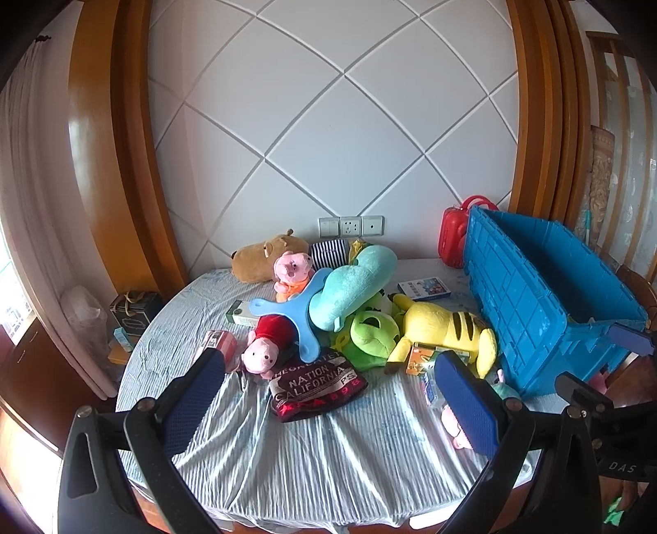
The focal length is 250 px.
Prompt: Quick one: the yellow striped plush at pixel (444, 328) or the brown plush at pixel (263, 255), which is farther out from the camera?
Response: The brown plush

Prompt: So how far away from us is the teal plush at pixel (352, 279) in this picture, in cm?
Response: 54.5 centimetres

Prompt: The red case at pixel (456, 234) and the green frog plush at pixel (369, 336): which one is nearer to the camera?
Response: The green frog plush

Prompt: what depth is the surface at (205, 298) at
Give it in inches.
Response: 34.0 inches

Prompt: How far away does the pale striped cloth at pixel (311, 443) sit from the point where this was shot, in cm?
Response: 43.5 centimetres

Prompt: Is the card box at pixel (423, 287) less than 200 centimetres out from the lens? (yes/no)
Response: Yes

